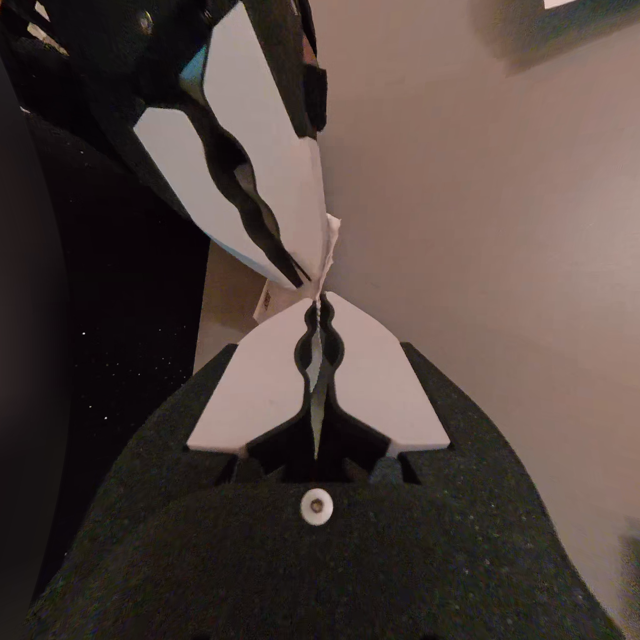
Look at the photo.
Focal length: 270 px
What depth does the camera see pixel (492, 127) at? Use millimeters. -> Close to 146 mm.
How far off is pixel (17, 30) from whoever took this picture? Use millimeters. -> It's 617 mm away.
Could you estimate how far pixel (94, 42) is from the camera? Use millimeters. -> 98 mm or so.
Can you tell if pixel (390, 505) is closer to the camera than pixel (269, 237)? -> Yes.
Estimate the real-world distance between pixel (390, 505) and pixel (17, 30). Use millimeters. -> Roughly 1137 mm.
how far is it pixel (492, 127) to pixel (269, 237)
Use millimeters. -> Somewhere around 135 mm.
